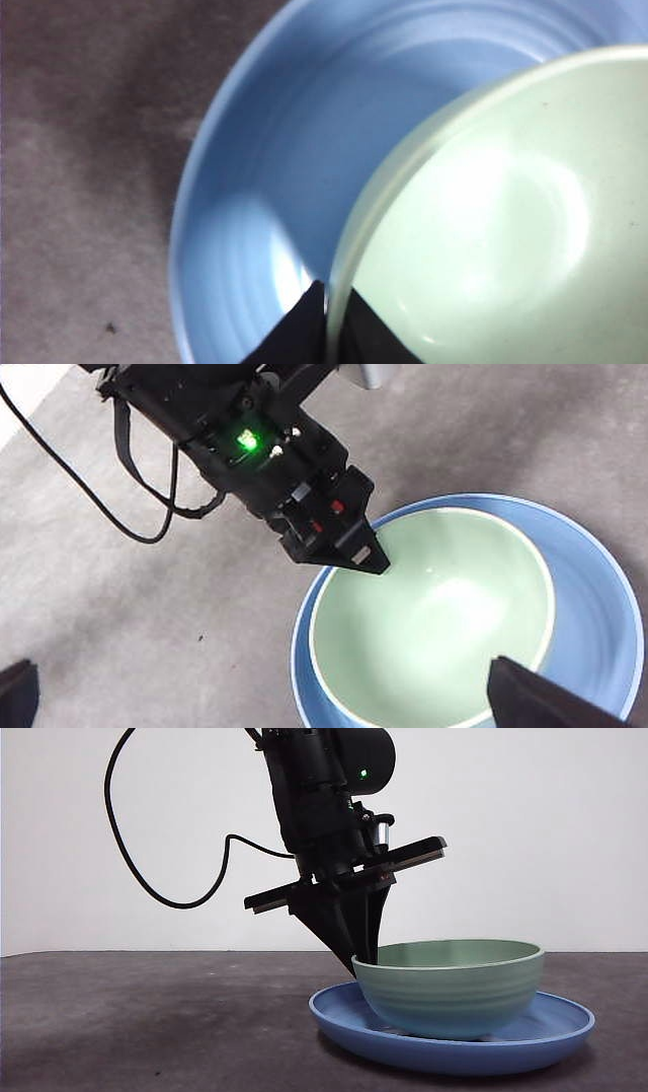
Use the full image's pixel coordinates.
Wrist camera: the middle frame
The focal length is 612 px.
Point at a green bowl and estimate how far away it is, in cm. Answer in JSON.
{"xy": [429, 615], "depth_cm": 38.5}
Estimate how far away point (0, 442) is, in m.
1.44
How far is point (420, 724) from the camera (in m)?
0.34
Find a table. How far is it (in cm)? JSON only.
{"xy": [158, 656], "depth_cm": 48.6}
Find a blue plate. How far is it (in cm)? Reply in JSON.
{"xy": [595, 641], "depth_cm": 34.0}
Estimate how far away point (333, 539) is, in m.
0.34
